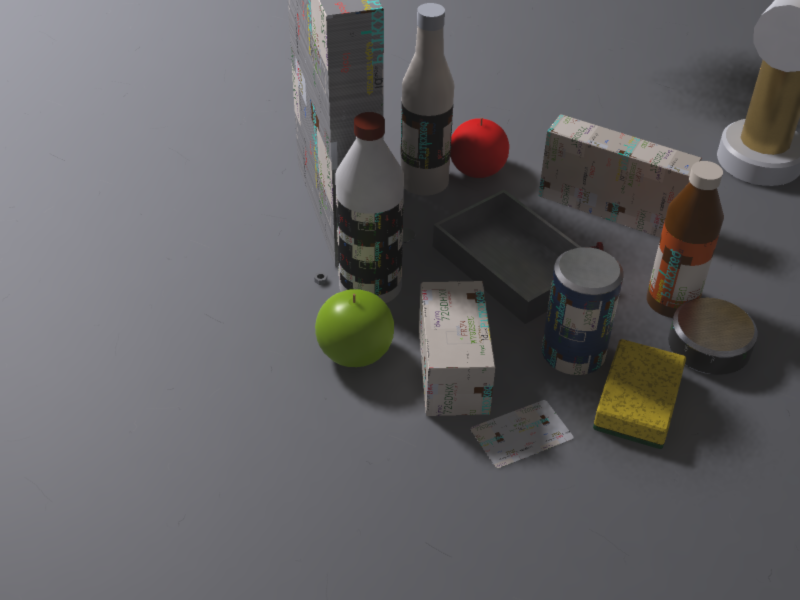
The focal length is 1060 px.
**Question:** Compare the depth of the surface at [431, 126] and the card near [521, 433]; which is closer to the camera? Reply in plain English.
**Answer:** Of the surface at [431, 126] and the card near [521, 433], nearest the camera position is the card near [521, 433].

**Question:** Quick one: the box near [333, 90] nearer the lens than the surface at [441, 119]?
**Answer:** yes

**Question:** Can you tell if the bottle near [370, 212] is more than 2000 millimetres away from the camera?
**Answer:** no

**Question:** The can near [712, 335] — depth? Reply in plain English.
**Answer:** The z-distance from the camera to the can near [712, 335] is 1070 millimetres.

